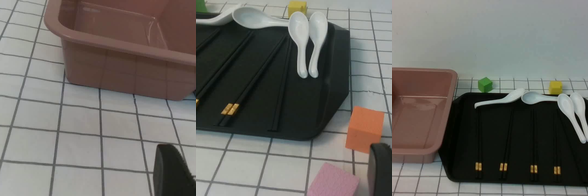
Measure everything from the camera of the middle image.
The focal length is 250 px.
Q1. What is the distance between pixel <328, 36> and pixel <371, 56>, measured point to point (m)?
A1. 0.093 meters.

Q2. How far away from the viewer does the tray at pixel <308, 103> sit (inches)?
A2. 13.7 inches.

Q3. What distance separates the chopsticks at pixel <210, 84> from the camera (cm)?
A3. 38.8 centimeters.

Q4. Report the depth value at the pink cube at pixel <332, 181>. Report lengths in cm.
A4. 23.3 centimeters.

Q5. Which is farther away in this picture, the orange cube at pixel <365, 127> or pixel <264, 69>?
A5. Pixel <264, 69>.

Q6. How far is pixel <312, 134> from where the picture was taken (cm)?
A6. 29.2 centimeters.

